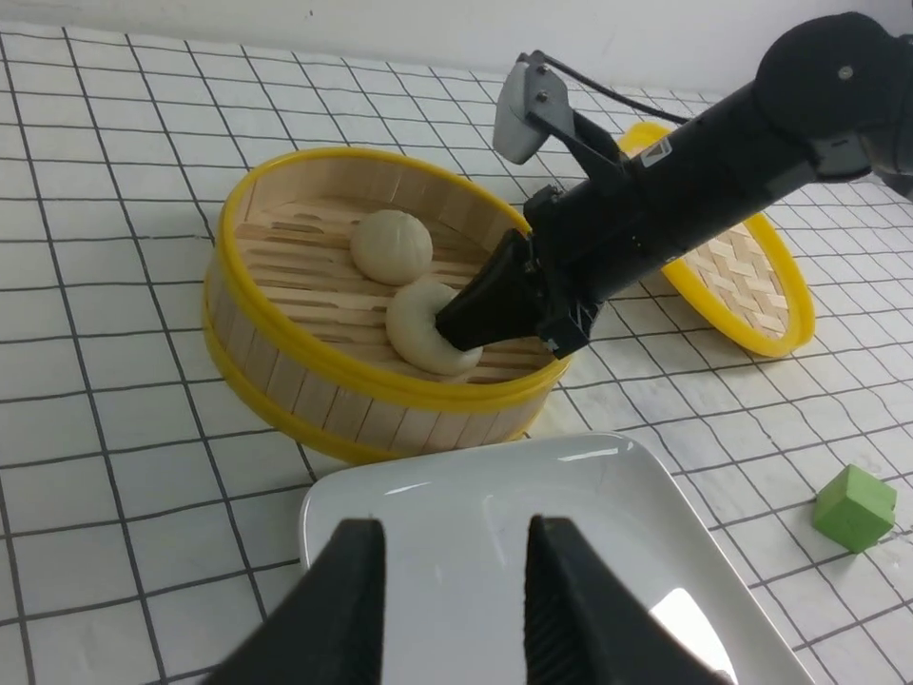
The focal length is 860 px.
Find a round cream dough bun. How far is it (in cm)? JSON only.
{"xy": [392, 241], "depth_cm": 52.1}
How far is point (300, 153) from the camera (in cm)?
53.4
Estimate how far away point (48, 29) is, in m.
0.649
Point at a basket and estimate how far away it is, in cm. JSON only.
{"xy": [311, 364], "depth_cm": 42.4}
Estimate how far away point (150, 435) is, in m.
0.424
